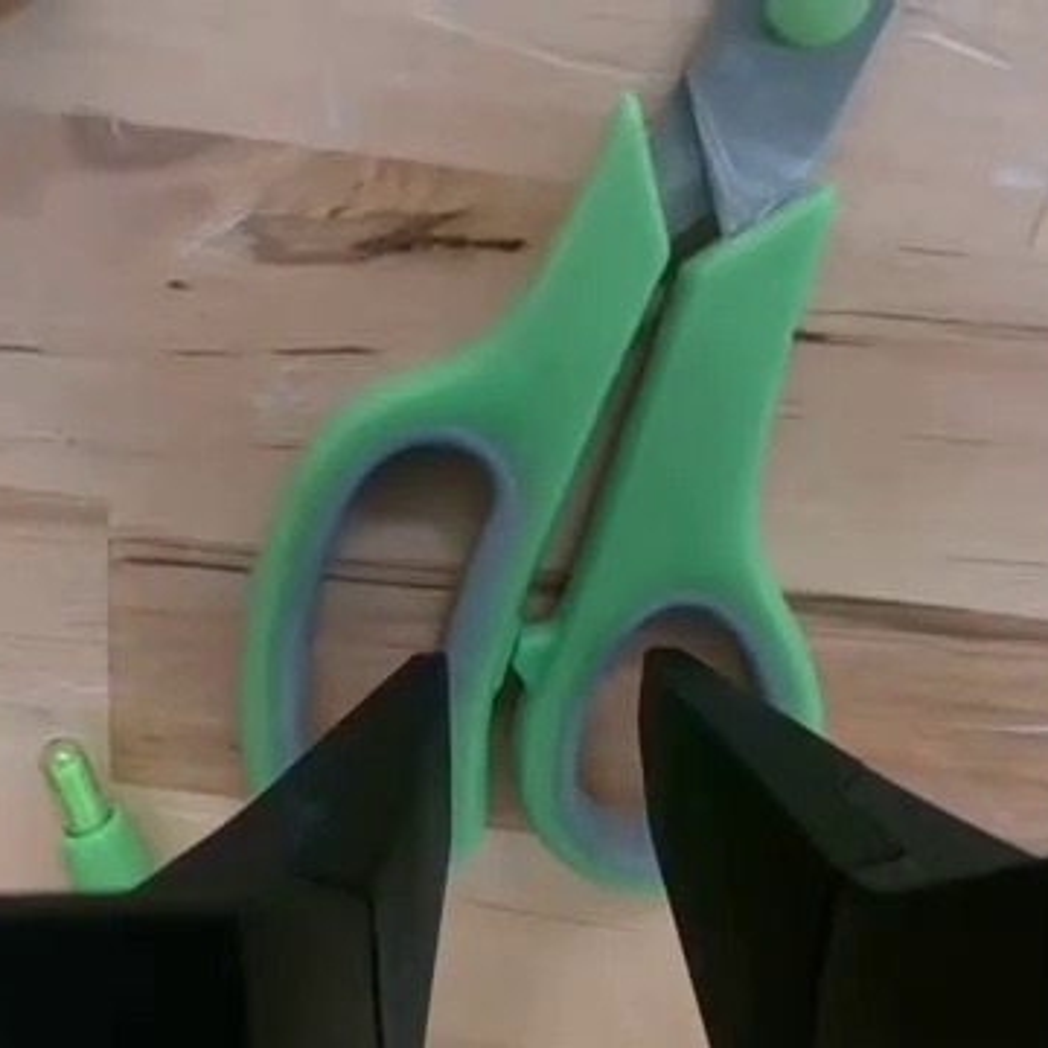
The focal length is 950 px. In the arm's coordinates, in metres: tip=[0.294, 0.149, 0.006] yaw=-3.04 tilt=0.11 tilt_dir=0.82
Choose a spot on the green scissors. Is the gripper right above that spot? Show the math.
Green scissors: at (691, 467)
Going straight down, the gripper lands at: (544, 659)
Gap right in the image ≈ 0.016 m
Gap up in the image ≈ 0.026 m
Image right, in the arm's axes = (cos(yaw), sin(yaw)) = (cos(-3.04), sin(-3.04)) = (-0.995, -0.101)
Image up, in the arm's axes = (-sin(yaw), cos(yaw)) = (0.101, -0.995)
Move = gap right * image right + gap up * image up = 0.016 * (-0.995, -0.101) + 0.026 * (0.101, -0.995) = (-0.013, -0.027) m
New position = tip + move = (0.294, 0.149) + (-0.013, -0.027) = (0.281, 0.122) m
Distance to move = sqrt((-0.013)^2 + (-0.027)^2) = 0.030 m
Lined up (within 0.02 m)? 0.030 >= 0.02, so no
